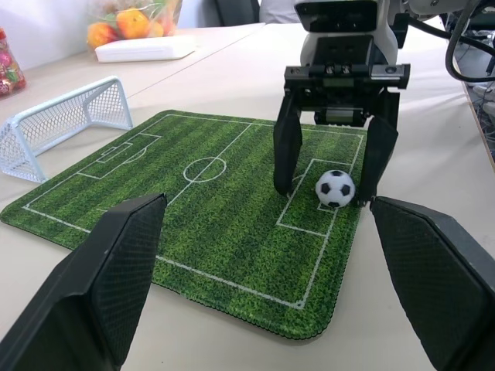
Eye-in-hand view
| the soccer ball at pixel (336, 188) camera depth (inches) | 7.2 |
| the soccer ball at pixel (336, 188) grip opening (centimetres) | 2.3 |
